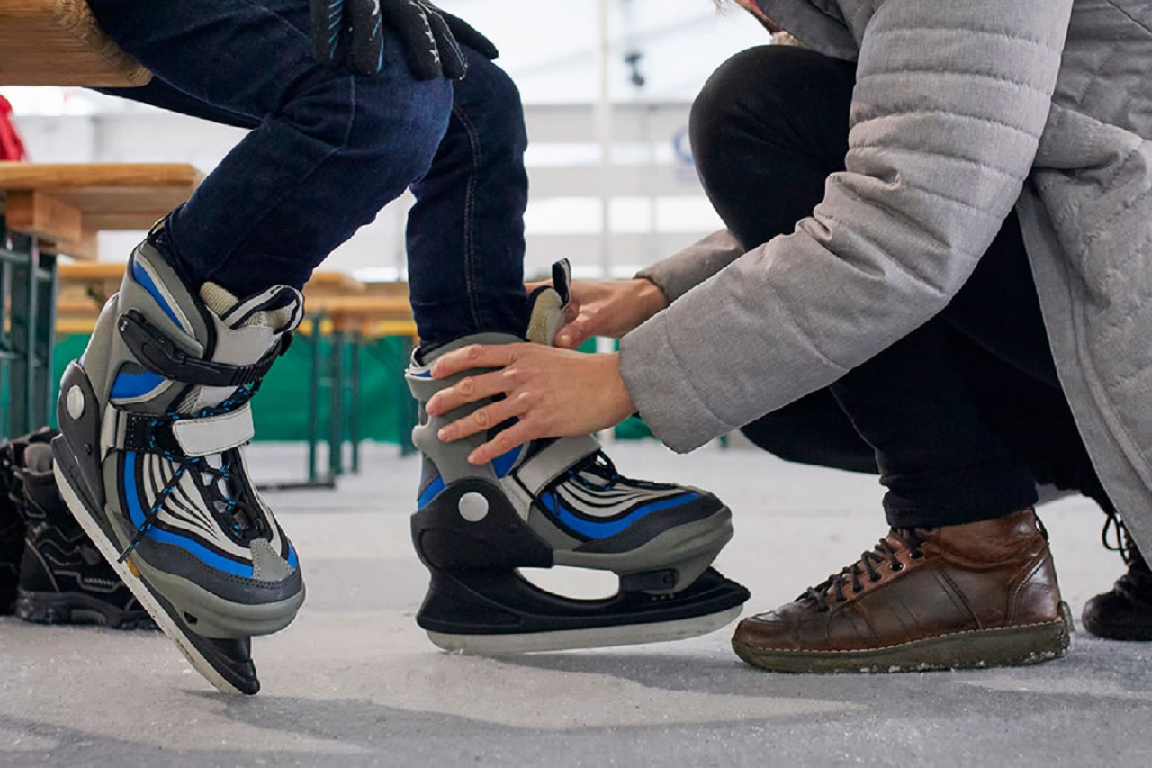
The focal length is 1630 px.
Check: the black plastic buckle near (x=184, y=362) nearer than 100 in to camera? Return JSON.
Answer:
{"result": true}
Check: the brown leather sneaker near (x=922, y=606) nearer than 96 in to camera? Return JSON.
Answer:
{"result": true}
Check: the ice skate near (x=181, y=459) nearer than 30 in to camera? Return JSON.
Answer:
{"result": false}
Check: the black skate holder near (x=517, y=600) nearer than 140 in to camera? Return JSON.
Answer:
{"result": true}
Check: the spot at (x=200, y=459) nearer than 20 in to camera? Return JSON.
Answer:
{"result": false}
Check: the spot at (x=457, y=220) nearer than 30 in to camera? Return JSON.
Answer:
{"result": false}
